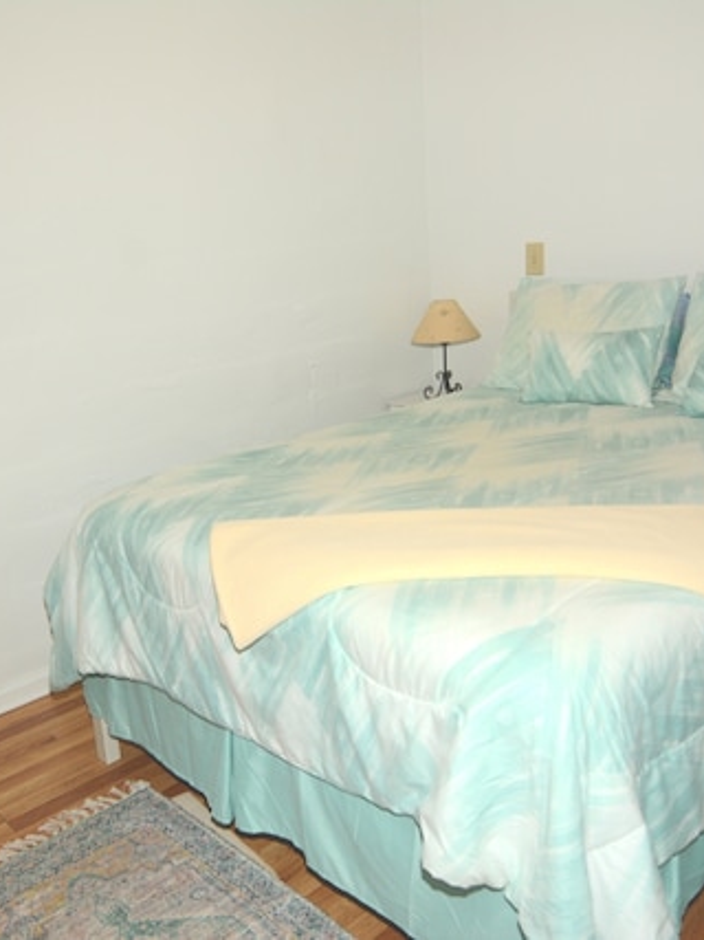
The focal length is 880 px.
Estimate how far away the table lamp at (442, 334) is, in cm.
329.3
